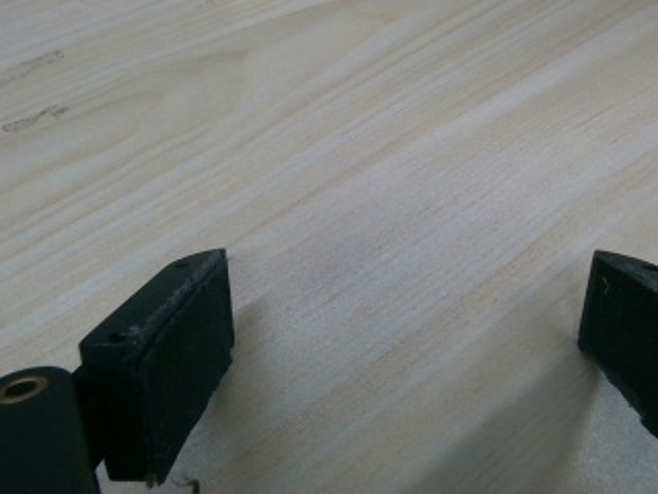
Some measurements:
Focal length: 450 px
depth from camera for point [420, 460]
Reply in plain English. Point [420, 460] sits 93 mm from the camera.
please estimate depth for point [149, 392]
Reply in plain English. Point [149, 392] lies at roughly 64 mm from the camera.
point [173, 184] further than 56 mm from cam Yes.
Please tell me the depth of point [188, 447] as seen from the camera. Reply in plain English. Relative to the camera, point [188, 447] sits at a depth of 98 mm.
